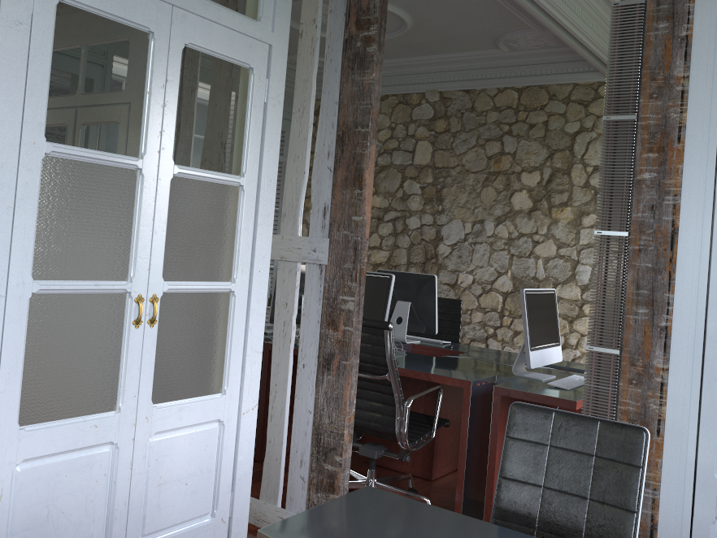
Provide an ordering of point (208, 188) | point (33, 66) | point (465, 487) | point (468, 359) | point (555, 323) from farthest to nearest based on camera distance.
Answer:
point (468, 359), point (555, 323), point (465, 487), point (208, 188), point (33, 66)

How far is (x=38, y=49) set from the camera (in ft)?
7.10

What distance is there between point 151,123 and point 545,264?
3847mm

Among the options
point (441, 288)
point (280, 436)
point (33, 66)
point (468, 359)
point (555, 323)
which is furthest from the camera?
point (441, 288)

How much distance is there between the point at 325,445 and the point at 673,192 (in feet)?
5.94

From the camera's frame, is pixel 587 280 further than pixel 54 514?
Yes

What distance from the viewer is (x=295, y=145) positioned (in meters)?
3.39

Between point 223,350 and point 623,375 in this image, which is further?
point 223,350

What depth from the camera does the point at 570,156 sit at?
5.54m

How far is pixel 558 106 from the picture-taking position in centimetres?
560

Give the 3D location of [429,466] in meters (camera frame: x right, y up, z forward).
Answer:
(0.43, -1.19, 4.40)

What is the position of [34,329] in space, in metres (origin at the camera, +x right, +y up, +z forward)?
(-1.00, -0.19, 2.27)

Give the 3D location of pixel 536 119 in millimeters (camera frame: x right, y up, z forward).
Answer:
(1431, 1203, 5693)

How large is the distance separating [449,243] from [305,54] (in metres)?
3.06

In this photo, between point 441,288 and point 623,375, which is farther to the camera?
point 441,288

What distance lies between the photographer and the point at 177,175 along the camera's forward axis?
2.66 m

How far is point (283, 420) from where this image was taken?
133 inches

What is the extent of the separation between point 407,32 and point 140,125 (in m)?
3.28

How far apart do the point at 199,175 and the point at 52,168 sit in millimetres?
593

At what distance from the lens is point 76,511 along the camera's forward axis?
245 centimetres

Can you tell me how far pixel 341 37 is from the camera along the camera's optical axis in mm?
3247

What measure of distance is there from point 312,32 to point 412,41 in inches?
93.7

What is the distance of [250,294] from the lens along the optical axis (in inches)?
118
